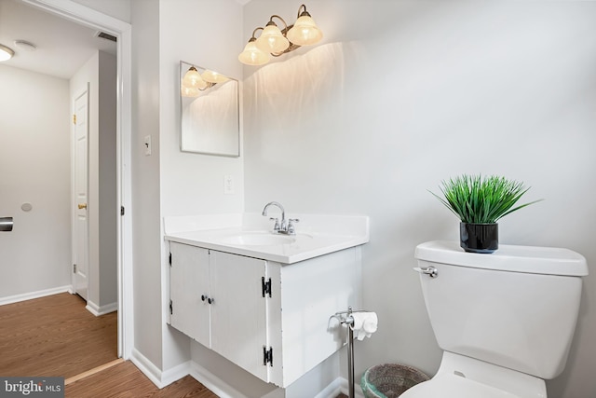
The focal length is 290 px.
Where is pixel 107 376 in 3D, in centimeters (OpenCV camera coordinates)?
(-108, 100, 165)

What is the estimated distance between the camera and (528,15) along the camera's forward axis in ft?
3.30

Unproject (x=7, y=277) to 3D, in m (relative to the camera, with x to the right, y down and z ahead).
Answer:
(-2.78, 0.75, 2.79)

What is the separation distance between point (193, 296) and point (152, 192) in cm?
63

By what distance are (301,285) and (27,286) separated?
3329 millimetres

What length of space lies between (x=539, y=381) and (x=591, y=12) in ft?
3.74

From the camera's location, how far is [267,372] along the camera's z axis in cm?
104

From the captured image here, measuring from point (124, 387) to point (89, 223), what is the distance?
1671 millimetres

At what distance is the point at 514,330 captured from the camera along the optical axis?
2.82 feet

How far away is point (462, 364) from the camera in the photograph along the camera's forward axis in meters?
0.97

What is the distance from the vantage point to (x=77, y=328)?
227cm

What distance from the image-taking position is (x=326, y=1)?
1.52m

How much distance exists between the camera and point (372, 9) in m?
1.36

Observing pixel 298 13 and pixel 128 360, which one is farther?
pixel 128 360

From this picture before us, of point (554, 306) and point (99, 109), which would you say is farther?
point (99, 109)

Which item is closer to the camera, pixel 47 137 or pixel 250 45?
pixel 250 45

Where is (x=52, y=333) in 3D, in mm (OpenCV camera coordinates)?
(-1842, 1006, 2180)

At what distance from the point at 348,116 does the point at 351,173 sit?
0.28 metres

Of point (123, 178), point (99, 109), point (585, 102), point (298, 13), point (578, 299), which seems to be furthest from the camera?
point (99, 109)

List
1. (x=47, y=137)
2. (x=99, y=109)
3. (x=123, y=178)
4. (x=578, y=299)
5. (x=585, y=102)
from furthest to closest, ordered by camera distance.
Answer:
(x=47, y=137) > (x=99, y=109) > (x=123, y=178) > (x=585, y=102) > (x=578, y=299)

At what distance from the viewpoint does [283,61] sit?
1711 millimetres

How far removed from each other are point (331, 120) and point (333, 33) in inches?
17.6

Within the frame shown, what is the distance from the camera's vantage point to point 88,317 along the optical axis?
248 cm
